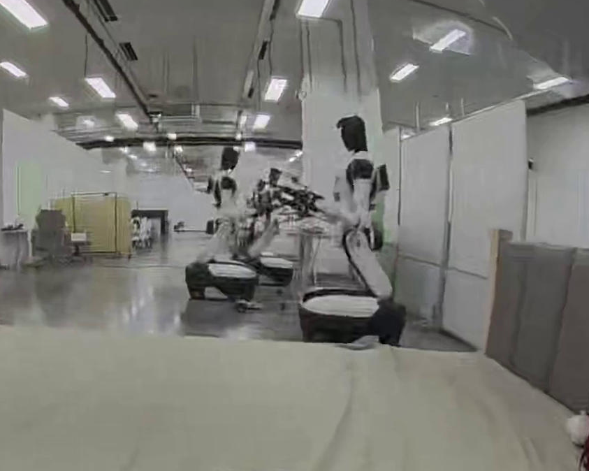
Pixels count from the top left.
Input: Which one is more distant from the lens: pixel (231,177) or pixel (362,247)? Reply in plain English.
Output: pixel (231,177)
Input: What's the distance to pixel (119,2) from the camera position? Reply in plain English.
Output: It's about 629 centimeters away.
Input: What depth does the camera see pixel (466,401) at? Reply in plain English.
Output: Around 76 centimeters.
